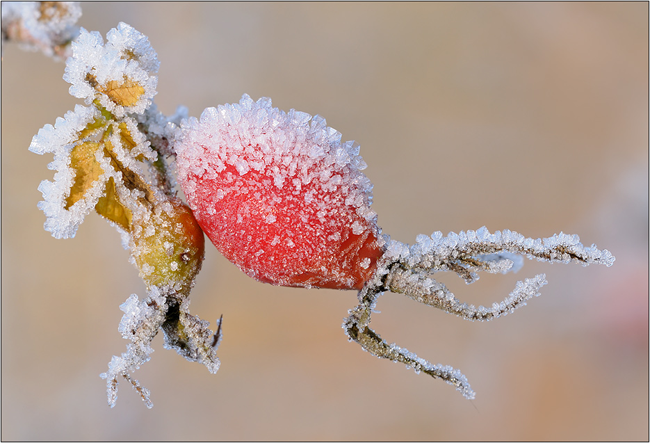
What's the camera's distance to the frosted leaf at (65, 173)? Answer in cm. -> About 6 centimeters
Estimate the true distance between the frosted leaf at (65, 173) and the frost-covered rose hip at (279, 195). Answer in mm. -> About 18 millimeters
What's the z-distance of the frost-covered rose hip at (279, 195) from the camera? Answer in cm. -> About 6 centimeters
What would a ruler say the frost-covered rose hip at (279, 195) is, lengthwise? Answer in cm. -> About 2 centimeters
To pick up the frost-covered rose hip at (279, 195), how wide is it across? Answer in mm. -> About 14 millimeters
